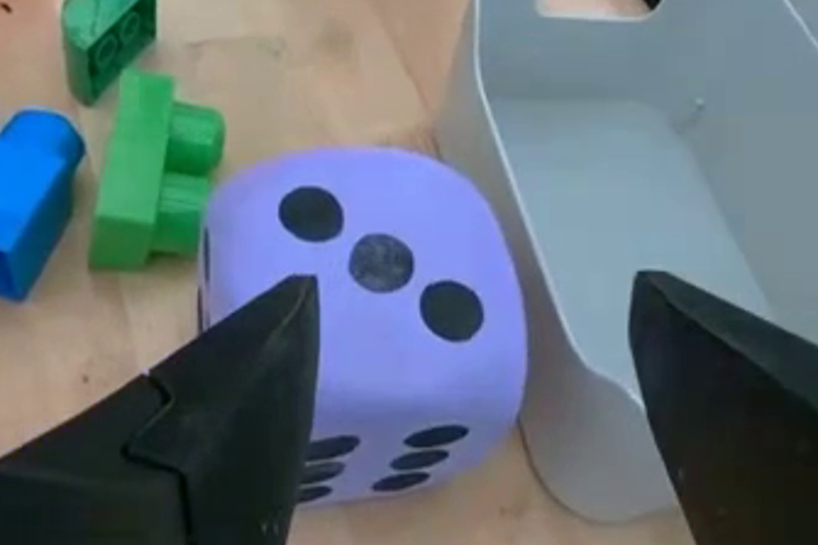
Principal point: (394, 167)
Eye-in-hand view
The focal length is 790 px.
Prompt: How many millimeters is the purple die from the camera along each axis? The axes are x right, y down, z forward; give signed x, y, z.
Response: (-9, 13, 212)

